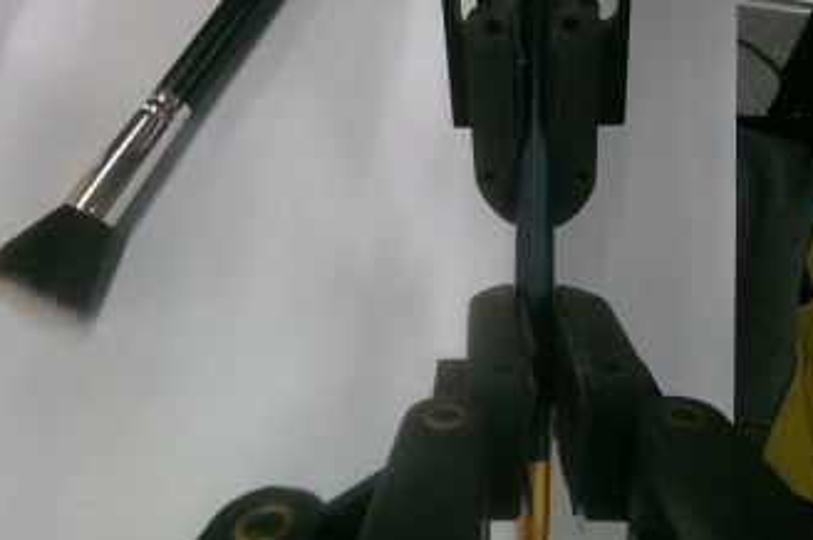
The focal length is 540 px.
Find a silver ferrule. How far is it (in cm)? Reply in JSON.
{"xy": [105, 191], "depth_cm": 15.7}
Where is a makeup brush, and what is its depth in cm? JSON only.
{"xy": [50, 258], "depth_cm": 14.5}
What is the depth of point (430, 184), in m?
0.176
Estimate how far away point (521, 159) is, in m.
0.094
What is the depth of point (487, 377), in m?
0.074
